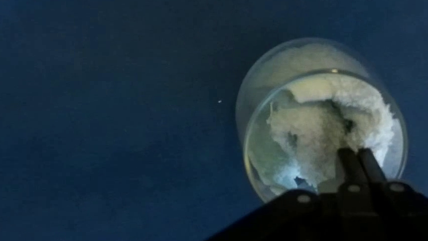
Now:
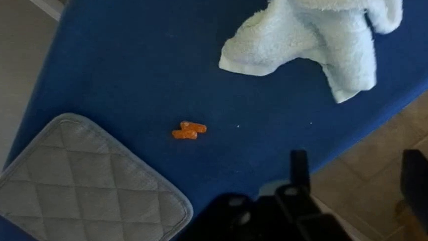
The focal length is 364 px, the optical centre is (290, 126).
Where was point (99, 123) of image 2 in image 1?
out of view
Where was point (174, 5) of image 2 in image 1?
out of view
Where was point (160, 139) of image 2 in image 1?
out of view
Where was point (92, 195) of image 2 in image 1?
out of view
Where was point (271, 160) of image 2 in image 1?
out of view
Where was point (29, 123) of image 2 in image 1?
out of view
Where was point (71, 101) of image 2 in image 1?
out of view
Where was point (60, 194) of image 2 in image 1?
out of view
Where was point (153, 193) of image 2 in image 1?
out of view
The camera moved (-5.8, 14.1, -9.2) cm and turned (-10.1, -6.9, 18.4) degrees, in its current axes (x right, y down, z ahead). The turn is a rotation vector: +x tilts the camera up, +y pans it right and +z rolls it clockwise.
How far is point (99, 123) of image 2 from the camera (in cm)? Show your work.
In image 1: out of view, so can't triangulate
Estimated depth ~ 44.2 cm
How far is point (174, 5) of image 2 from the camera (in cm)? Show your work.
In image 1: out of view, so can't triangulate
Estimated depth ~ 38.2 cm
